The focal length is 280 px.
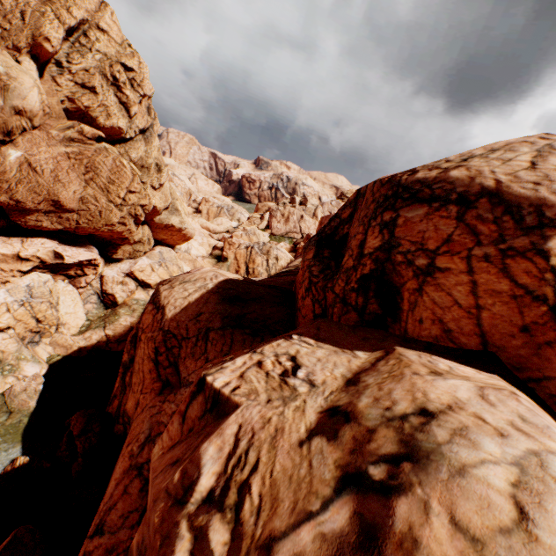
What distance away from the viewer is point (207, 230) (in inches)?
2257

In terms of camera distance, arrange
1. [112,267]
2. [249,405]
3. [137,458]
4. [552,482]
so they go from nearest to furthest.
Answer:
[552,482] < [249,405] < [137,458] < [112,267]

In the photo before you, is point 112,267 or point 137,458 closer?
point 137,458

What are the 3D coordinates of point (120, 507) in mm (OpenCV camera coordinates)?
(-5881, 8537, 10475)

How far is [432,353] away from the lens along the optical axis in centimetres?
724

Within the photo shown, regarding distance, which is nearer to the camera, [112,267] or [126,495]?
[126,495]

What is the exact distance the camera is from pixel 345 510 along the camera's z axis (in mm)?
3581

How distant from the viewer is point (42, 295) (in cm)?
2628

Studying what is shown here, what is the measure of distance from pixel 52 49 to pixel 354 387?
3436cm

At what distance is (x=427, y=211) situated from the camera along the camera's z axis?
8391 mm

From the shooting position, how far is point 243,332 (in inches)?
542

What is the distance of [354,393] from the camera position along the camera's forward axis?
583 centimetres

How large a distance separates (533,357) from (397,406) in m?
3.92

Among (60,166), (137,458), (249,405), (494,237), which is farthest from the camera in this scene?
(60,166)

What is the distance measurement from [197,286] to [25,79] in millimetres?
22564

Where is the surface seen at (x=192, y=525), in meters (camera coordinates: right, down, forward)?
(-1.24, 3.59, 4.07)

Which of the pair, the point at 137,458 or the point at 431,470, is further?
the point at 137,458

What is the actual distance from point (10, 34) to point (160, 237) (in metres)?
22.5

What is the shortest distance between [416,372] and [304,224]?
5648 cm

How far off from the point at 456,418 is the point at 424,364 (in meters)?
2.01

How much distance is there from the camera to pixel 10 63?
21493mm

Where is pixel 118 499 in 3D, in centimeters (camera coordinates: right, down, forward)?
(-604, 837, 1064)

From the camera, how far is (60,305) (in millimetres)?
28951
